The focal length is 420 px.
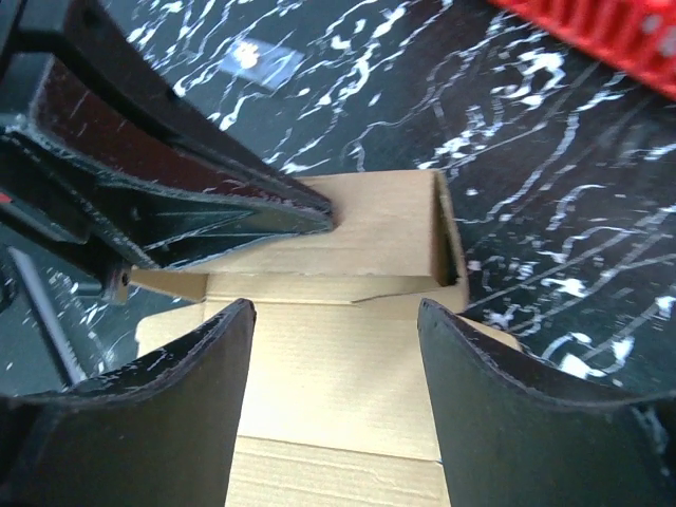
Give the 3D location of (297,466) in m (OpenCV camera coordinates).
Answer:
(-0.028, 0.132, 0.261)

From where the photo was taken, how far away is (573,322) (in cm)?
23.6

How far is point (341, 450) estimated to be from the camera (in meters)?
0.26

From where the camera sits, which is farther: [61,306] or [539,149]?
[61,306]

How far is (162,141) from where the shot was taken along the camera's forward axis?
0.456 feet

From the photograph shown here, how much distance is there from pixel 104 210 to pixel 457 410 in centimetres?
12.4

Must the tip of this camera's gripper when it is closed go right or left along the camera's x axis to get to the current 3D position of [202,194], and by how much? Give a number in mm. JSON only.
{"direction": "left", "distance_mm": 46}

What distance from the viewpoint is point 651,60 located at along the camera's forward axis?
22.5 cm

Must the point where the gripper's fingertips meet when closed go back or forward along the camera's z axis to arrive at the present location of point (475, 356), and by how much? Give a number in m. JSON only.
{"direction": "back", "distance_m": 0.057}

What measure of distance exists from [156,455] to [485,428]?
6.3cm

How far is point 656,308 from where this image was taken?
0.739 feet

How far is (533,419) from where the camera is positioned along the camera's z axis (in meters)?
0.06

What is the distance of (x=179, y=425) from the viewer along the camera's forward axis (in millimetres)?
81

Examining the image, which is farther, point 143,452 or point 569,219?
point 569,219

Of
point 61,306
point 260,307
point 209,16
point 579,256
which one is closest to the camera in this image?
point 579,256

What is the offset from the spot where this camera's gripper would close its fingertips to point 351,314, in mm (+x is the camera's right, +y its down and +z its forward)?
(8, 18, 125)

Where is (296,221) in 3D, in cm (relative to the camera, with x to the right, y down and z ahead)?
(-2.0, -1.6, 17.8)

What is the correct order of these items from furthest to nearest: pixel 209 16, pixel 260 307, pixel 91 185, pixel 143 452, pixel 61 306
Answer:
pixel 209 16 → pixel 61 306 → pixel 260 307 → pixel 91 185 → pixel 143 452

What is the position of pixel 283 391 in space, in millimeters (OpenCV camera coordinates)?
(-39, 89, 276)

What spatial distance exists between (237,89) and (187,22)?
101mm

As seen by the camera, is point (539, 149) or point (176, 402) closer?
point (176, 402)

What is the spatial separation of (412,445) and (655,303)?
158mm

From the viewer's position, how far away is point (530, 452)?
64 millimetres

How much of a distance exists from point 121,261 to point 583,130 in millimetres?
270

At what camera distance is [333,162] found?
0.996ft

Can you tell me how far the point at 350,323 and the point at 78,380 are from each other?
228 millimetres

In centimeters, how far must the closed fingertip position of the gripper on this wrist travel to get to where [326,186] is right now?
7.3
